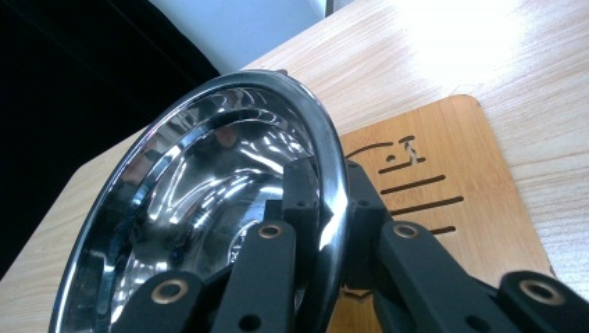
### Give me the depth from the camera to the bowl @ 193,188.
19.2 cm

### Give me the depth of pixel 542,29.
18.1 cm

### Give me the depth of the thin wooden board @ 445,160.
16.5 cm

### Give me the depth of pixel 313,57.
32.7 cm

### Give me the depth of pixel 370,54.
26.8 cm

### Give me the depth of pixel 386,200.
17.2 cm

